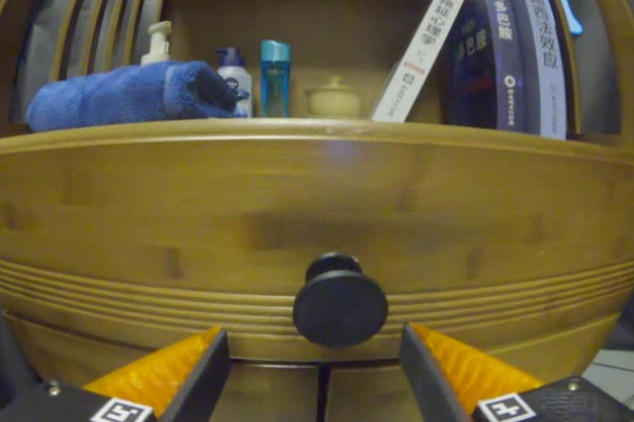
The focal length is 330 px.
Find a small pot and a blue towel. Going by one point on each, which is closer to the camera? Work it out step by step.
Small pot: at (334, 98), depth ≈ 38.3 cm
Blue towel: at (163, 91), depth ≈ 20.1 cm
Compare the depths: 20.1 < 38.3
Closer to the camera: blue towel
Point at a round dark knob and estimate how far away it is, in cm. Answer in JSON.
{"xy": [343, 288], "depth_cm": 12.9}
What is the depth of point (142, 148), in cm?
14.6
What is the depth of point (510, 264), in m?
0.171
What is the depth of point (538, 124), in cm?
26.2
